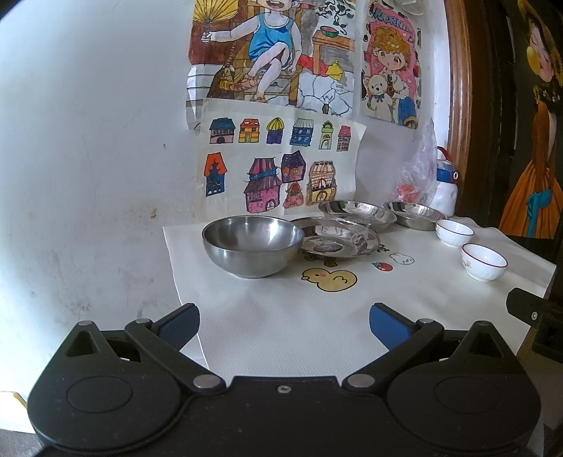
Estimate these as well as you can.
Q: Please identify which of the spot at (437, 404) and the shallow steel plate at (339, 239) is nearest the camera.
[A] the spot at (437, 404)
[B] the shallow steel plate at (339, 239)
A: A
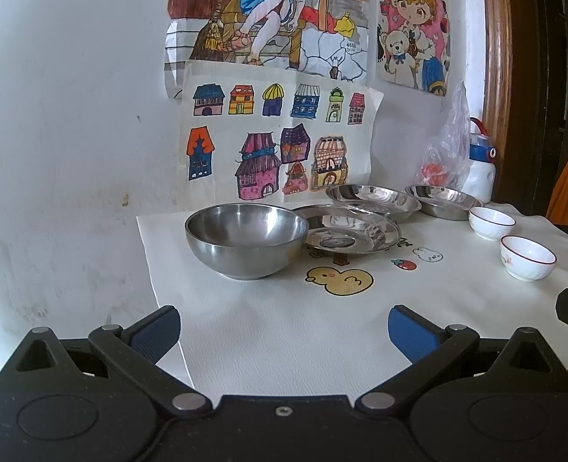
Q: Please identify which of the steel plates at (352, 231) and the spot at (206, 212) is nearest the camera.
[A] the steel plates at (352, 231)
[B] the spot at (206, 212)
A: B
